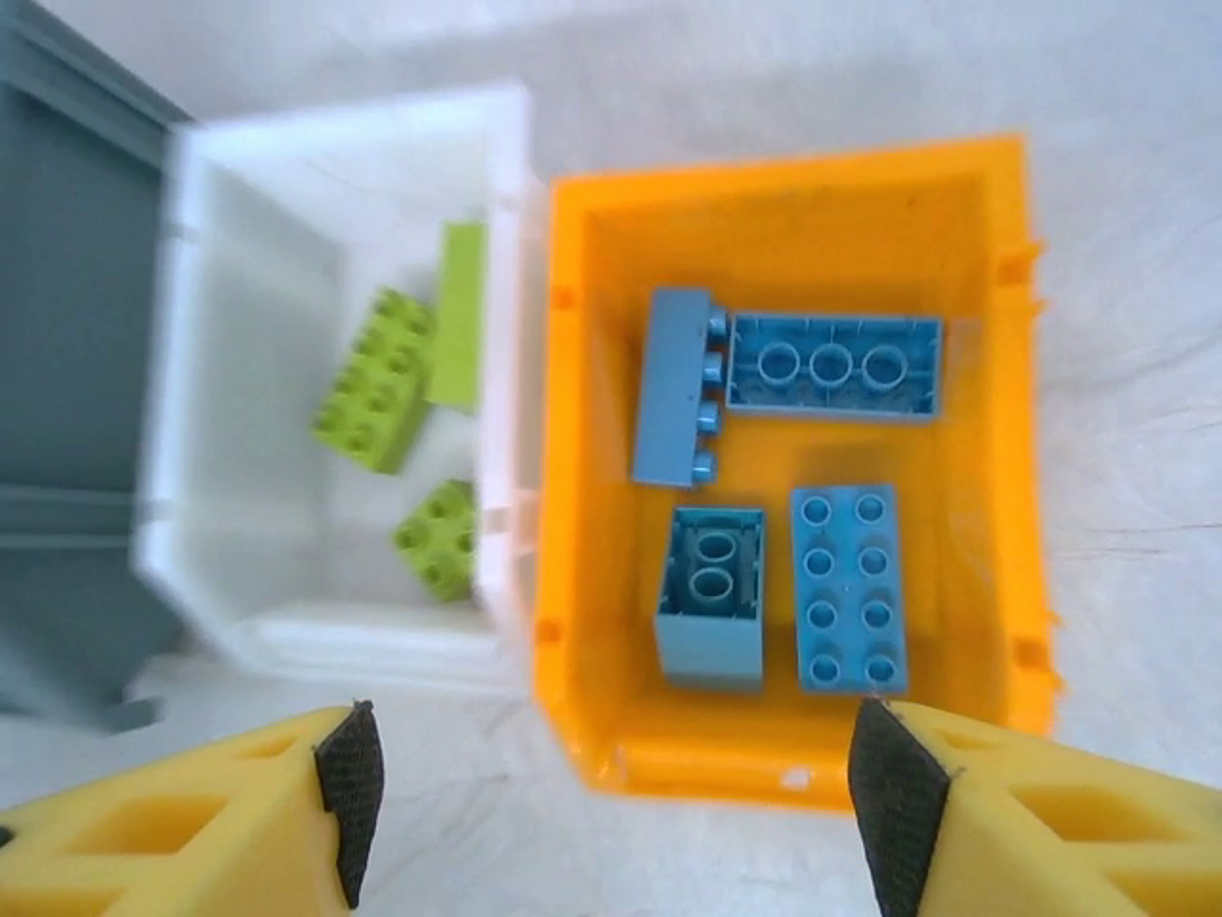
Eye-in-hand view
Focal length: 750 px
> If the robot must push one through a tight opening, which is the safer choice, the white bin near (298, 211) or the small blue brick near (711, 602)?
the small blue brick
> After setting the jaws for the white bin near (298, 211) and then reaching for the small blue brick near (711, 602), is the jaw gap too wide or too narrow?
too wide
